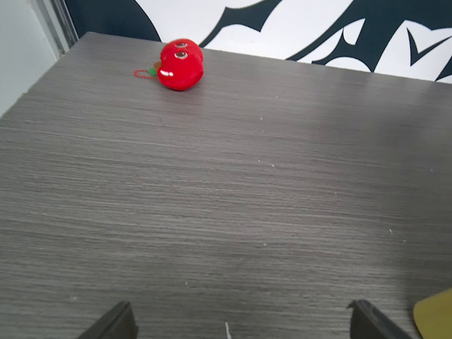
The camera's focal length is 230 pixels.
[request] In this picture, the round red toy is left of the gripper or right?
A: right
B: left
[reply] B: left
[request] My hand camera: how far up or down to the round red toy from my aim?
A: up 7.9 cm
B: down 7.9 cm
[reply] A: up 7.9 cm
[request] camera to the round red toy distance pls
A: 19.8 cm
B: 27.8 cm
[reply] B: 27.8 cm
